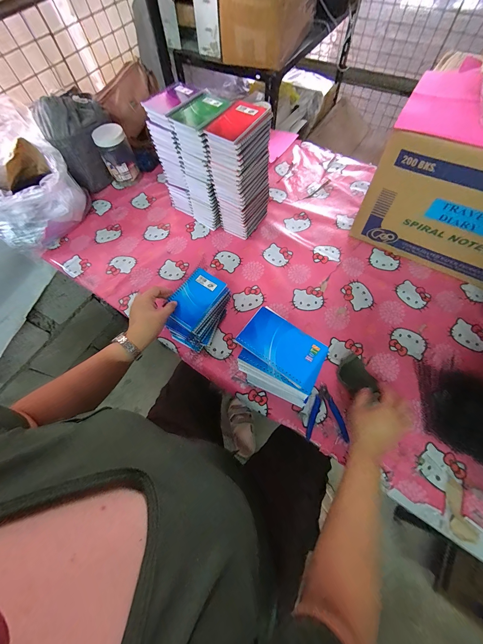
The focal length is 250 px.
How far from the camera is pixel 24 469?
202mm

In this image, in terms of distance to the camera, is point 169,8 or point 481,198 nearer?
point 481,198

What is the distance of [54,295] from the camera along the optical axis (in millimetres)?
1019

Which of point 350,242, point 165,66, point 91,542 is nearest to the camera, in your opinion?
point 91,542

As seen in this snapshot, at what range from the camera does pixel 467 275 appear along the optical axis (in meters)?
0.65

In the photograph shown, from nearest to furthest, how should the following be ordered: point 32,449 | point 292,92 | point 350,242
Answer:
point 32,449
point 350,242
point 292,92

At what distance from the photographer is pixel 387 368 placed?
1.864 feet

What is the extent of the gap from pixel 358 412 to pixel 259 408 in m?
0.20

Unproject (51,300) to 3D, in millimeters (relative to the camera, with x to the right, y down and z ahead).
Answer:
(-774, -89, 1016)

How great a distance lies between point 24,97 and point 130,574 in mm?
1185

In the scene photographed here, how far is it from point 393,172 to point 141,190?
781 millimetres

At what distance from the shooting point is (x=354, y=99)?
1477mm

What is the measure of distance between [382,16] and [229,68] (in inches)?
36.31

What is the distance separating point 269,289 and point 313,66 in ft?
5.18

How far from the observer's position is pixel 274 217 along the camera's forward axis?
0.79 m

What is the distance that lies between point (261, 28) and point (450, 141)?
0.76 metres

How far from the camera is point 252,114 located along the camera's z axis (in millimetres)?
553

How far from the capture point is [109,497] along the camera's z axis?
0.23 metres

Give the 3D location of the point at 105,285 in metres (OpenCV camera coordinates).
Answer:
(-0.388, -0.104, 0.712)

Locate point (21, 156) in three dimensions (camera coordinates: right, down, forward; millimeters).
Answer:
(-647, -488, 735)

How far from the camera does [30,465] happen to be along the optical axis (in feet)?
0.68

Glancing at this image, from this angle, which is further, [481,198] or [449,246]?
[449,246]

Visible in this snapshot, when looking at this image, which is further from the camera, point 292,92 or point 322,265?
point 292,92
